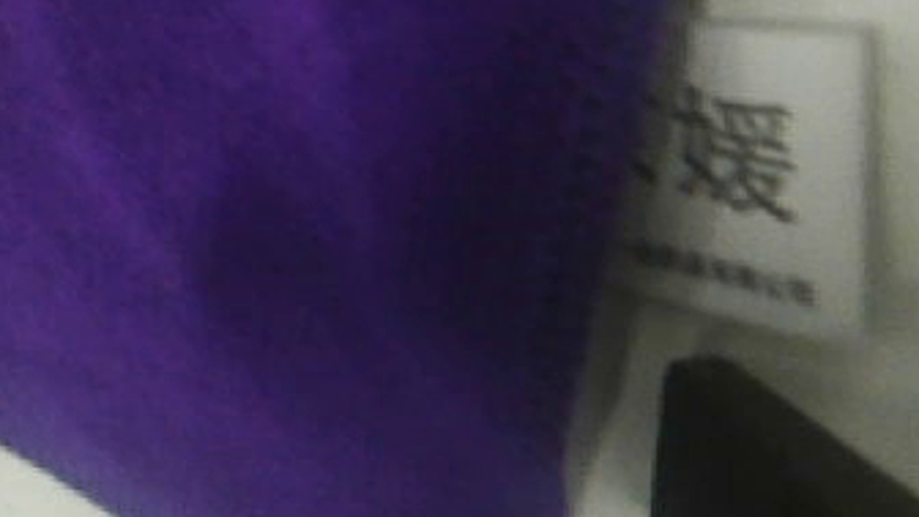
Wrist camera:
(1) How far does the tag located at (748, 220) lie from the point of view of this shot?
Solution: 4.0in.
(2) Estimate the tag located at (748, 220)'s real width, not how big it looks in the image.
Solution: 0.6in.
